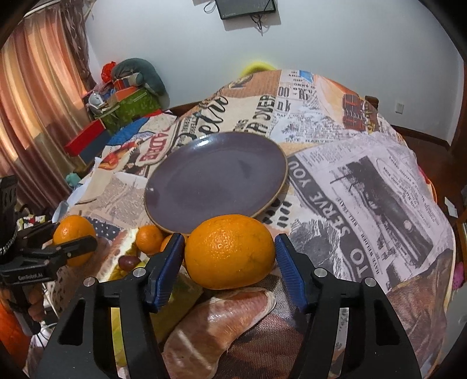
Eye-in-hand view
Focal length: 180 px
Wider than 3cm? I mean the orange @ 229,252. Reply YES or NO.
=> YES
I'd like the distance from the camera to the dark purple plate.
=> Roughly 24cm.
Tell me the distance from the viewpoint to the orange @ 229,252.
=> The camera is 10cm from the orange @ 229,252.
